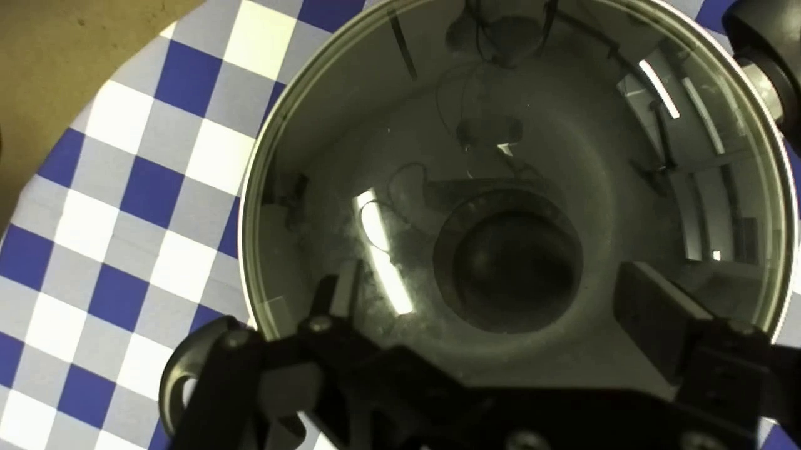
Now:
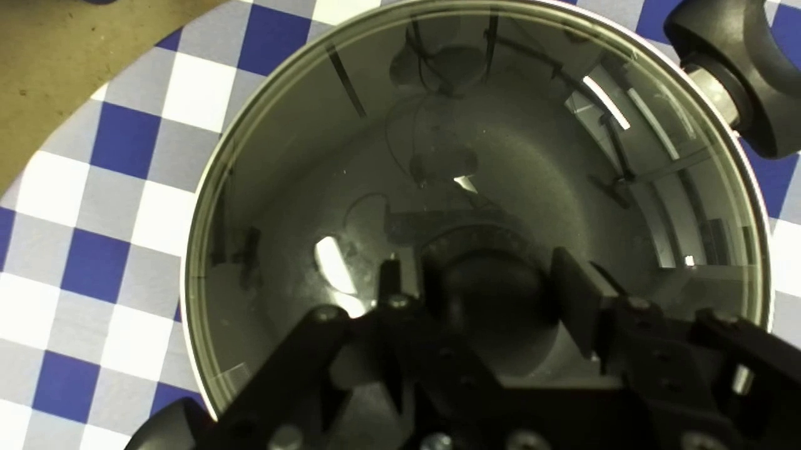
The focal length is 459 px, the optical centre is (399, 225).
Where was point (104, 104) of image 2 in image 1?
[171, 41]
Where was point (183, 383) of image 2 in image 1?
[221, 307]
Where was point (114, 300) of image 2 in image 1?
[166, 226]
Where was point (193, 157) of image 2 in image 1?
[248, 101]
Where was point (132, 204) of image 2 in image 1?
[190, 140]
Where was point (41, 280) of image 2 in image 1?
[103, 200]
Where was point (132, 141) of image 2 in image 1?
[195, 80]
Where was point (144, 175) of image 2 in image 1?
[202, 113]
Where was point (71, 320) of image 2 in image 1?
[127, 239]
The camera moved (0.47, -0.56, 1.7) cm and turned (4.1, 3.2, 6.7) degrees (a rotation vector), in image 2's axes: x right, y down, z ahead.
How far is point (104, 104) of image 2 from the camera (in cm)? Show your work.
Match in image 1: (171, 41)
Lens distortion: small
With the camera's turn undone = (171, 41) rotated by (-4.1, -3.2, -6.7) degrees = (126, 102)
Disparity in x = 126 - 104 = 22 px
Pixels from centre = 126 - 399 = -273 px
Depth = (focal length * move right - pixels from centre * move ahead) / disparity = (459 * 0.47 - (-273) * 1.7) / 22 = (215.73 - (-464.1)) / 22 = 679.83 / 22 = 30.9 cm
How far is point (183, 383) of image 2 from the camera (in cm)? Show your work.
Match in image 1: (221, 307)
Lens distortion: small
With the camera's turn undone = (221, 307) rotated by (-4.1, -3.2, -6.7) degrees = (201, 366)
Disparity in x = 201 - 183 = 18 px
Pixels from centre = 201 - 399 = -198 px
Depth = (focal length * move right - pixels from centre * move ahead) / disparity = (459 * 0.47 - (-198) * 1.7) / 18 = (215.73 - (-336.6)) / 18 = 552.33 / 18 = 30.7 cm
